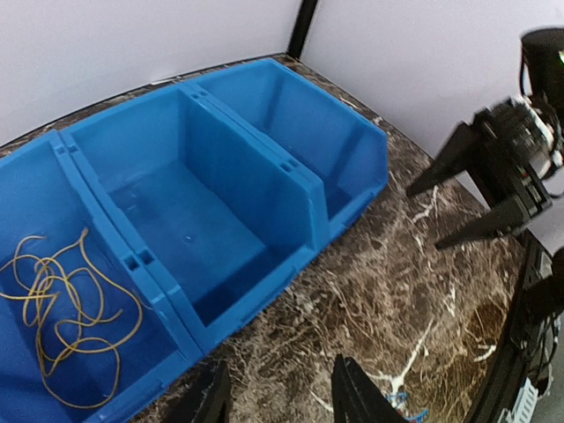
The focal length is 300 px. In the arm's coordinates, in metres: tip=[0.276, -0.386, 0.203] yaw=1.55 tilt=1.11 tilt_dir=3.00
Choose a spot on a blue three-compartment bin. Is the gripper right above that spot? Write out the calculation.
Blue three-compartment bin: pixel (210, 184)
Going straight down, the gripper lands at: (231, 401)
Offset right in the image ≈ -0.044 m
Offset up in the image ≈ 0.238 m
Image right, in the arm's axes = (cos(yaw), sin(yaw)) = (cos(1.55), sin(1.55)) = (0.021, 1.000)
Image up, in the arm's axes = (-sin(yaw), cos(yaw)) = (-1.000, 0.021)
Move = offset right × image right + offset up × image up = -0.044 × (0.021, 1.000) + 0.238 × (-1.000, 0.021) = (-0.239, -0.039) m
Goal = tip + move = (0.276, -0.386) + (-0.239, -0.039) = (0.037, -0.425) m
Distance to move = √((-0.239)² + (-0.039)²) = 0.242 m
Lined up (within 0.02 m)? 0.242 ≥ 0.02, so no
